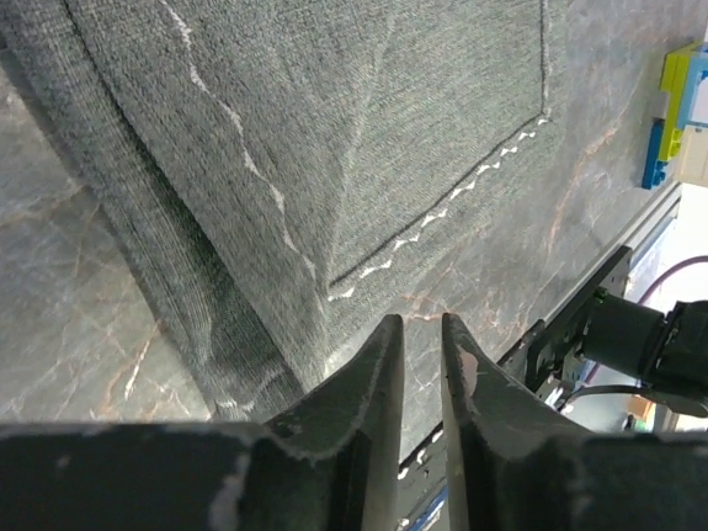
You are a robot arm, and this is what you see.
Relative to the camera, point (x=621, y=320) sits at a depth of 42.7 centimetres.
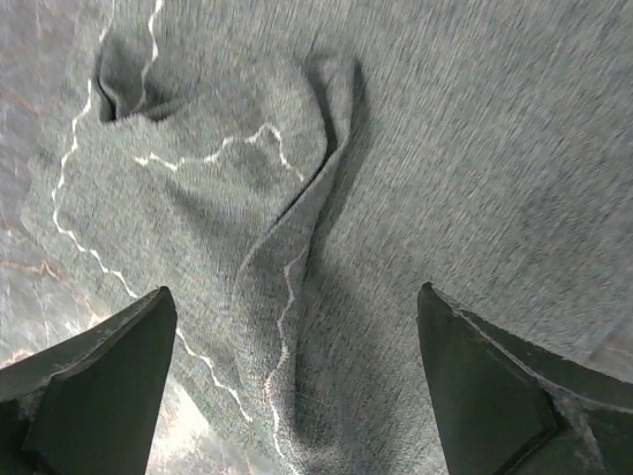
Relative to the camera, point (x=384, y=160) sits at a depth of 18.9 centimetres.
